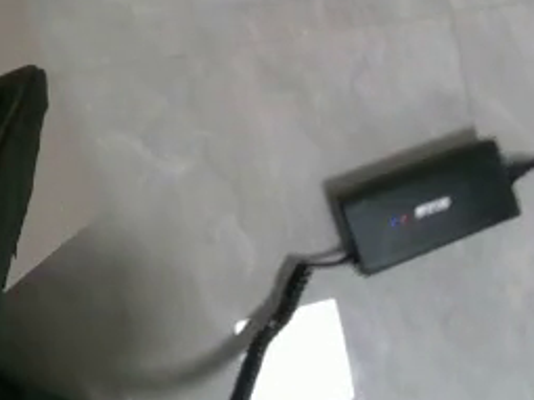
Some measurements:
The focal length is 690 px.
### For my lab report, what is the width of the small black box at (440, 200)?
Approximately 97 millimeters

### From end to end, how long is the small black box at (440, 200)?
Approximately 203 millimeters

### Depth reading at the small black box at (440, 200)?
Approximately 764 millimeters

